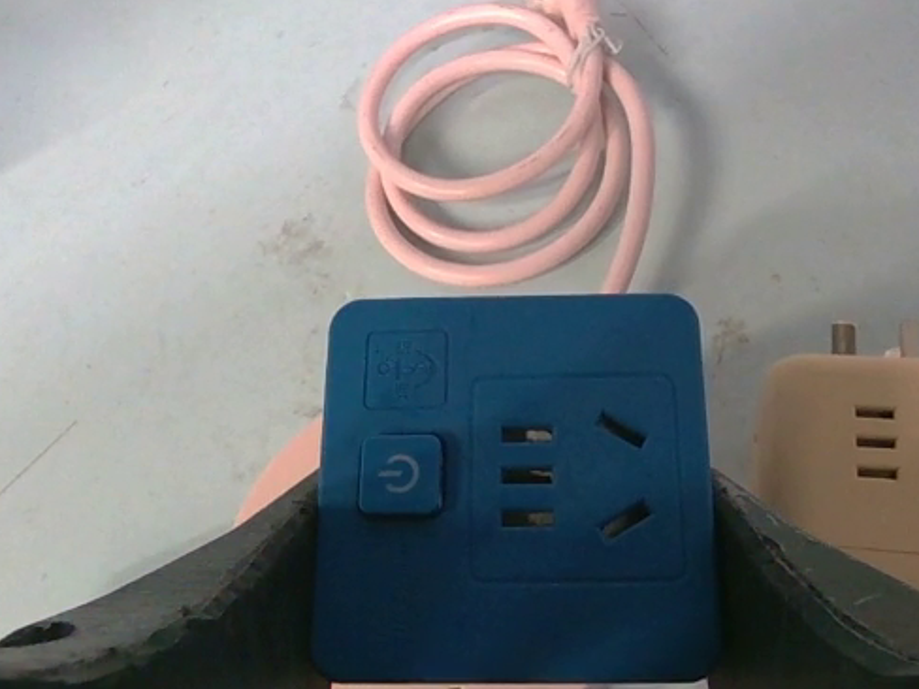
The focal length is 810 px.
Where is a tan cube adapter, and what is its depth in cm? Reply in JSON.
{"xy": [904, 443], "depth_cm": 16.2}
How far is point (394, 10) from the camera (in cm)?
32.0
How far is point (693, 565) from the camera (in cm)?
11.5
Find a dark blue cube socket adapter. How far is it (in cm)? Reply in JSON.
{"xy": [516, 552], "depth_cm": 11.6}
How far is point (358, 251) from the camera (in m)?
0.28
